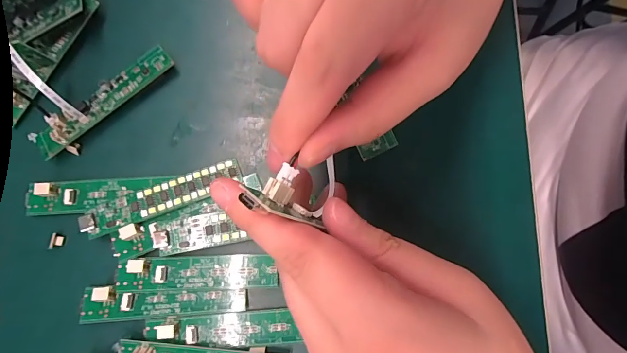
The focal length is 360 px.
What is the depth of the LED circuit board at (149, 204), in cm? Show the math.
Opposite edges: (78, 227), (241, 170)
Physical size ≈ 9.3 cm
Size in pixels = √((241 − 78)² + (227 − 170)²) = 173 px
Distance from the camera = focal length × physical size / size in pixels = 360 × 9.3 / 173 = 19.4 cm
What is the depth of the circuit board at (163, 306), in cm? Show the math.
Opposite edges: (80, 306), (247, 293)
Physical size ≈ 8.5 cm
Size in pixels = √((247 − 80)² + (306 − 293)²) = 168 px
Distance from the camera = focal length × physical size / size in pixels = 360 × 8.5 / 168 = 18.2 cm
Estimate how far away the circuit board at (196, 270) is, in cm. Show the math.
Opposite edges: (115, 274), (277, 271)
Physical size ≈ 8.4 cm
Size in pixels = √((277 − 115)² + (274 − 271)²) = 162 px
Distance from the camera = focal length × physical size / size in pixels = 360 × 8.4 / 162 = 18.7 cm
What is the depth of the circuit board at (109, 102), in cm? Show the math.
Opposite edges: (38, 147), (163, 49)
Physical size ≈ 8.9 cm
Size in pixels = √((163 − 38)² + (147 − 49)²) = 159 px
Distance from the camera = focal length × physical size / size in pixels = 360 × 8.9 / 159 = 20.2 cm
